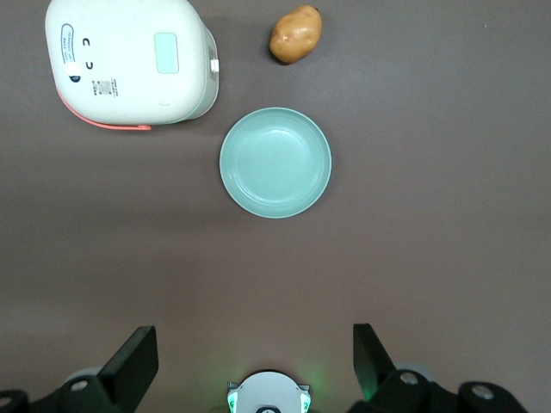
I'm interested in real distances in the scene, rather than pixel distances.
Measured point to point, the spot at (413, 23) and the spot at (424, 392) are 0.609 metres apart.
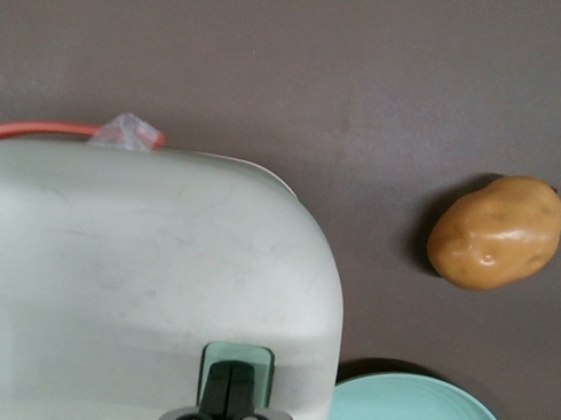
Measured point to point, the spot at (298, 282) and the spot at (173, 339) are 0.048 metres apart.
